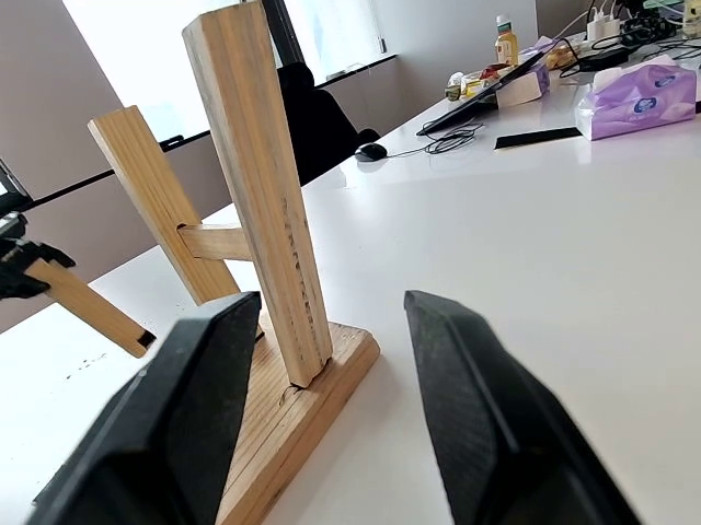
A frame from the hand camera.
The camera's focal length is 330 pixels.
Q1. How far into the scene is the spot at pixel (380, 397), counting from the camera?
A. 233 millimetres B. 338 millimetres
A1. A. 233 millimetres

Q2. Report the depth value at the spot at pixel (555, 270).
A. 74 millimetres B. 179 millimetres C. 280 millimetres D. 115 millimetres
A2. C. 280 millimetres

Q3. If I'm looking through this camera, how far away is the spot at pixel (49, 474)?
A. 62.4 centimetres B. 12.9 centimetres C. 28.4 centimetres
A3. C. 28.4 centimetres

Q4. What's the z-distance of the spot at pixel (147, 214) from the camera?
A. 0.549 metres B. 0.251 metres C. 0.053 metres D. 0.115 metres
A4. B. 0.251 metres

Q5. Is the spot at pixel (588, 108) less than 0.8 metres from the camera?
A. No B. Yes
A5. B. Yes

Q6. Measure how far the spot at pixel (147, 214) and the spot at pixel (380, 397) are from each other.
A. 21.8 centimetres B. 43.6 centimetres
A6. A. 21.8 centimetres

